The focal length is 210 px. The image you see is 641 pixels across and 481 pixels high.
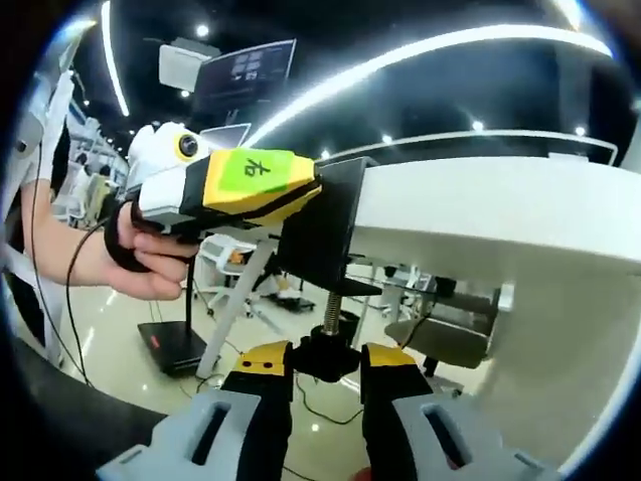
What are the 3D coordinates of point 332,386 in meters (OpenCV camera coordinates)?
(0.054, 0.770, 0.925)

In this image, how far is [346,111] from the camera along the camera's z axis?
116.66 inches

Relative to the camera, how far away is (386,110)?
2666 mm

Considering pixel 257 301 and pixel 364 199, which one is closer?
pixel 364 199

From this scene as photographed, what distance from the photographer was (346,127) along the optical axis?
3384 millimetres

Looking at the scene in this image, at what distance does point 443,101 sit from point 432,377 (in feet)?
10.05

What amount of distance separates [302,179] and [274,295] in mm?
2275

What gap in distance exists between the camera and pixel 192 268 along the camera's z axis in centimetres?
88.8

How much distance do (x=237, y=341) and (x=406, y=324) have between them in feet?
3.33

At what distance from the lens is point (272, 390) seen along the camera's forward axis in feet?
0.21

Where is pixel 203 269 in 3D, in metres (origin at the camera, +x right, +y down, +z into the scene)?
(-1.032, 0.250, 1.665)

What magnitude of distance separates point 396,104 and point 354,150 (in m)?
1.58

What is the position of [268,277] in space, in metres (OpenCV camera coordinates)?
(-0.545, 0.380, 2.144)

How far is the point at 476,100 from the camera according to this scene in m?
1.72

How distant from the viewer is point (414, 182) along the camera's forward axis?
0.06m

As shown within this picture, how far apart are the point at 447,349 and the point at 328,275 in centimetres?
90.6

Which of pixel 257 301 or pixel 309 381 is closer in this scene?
pixel 309 381

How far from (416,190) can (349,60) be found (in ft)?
9.70

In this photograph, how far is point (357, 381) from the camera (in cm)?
99.7

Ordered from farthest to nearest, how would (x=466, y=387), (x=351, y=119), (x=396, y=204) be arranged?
(x=351, y=119) → (x=466, y=387) → (x=396, y=204)

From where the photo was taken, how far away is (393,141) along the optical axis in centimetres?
321.0

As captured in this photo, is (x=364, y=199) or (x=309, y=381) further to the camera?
(x=309, y=381)

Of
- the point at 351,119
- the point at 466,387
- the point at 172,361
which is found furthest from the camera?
the point at 351,119
